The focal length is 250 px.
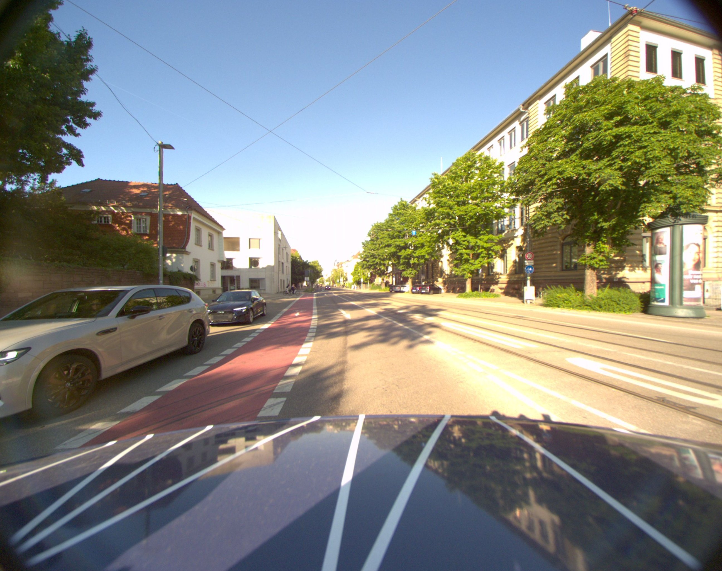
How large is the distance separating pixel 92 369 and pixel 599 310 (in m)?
19.2

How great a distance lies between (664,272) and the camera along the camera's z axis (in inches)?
444

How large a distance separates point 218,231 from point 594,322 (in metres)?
32.2

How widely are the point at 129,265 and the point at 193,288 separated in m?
7.08

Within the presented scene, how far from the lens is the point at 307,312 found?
15.1m

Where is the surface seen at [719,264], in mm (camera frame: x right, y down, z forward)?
(26597, -1785, 18858)

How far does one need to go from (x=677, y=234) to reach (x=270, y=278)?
44459 millimetres

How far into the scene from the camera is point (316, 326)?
1029 cm

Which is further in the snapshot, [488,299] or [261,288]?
[261,288]

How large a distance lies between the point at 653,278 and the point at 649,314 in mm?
1654

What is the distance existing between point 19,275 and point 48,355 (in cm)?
966

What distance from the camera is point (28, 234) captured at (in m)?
10.2

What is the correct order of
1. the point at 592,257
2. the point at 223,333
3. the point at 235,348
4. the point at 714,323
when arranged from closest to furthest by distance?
the point at 235,348, the point at 223,333, the point at 714,323, the point at 592,257

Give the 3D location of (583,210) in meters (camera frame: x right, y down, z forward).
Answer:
(12.05, -4.26, 13.81)

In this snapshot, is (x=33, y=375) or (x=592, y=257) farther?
(x=592, y=257)

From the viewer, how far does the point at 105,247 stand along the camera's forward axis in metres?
14.6

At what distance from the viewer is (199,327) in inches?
248

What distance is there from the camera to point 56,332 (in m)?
3.52

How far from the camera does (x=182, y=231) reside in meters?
21.2

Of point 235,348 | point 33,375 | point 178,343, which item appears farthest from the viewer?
point 235,348

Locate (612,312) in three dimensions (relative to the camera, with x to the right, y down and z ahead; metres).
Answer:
(12.57, 1.22, 12.76)

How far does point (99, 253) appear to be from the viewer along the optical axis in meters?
12.6

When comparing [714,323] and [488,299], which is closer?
[714,323]
